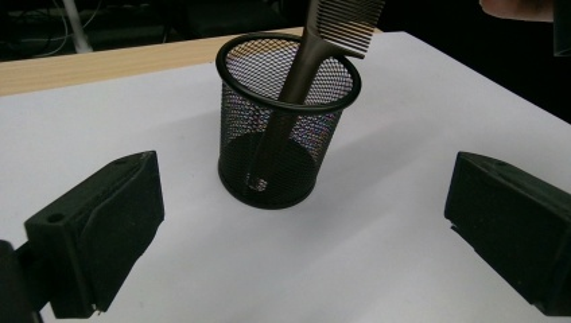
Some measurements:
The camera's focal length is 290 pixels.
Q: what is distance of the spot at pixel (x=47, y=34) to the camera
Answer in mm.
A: 1447 mm
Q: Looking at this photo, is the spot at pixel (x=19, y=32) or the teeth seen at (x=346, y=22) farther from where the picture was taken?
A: the spot at pixel (x=19, y=32)
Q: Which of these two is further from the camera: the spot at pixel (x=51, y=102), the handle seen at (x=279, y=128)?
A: the spot at pixel (x=51, y=102)
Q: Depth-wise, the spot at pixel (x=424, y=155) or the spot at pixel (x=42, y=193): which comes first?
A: the spot at pixel (x=42, y=193)
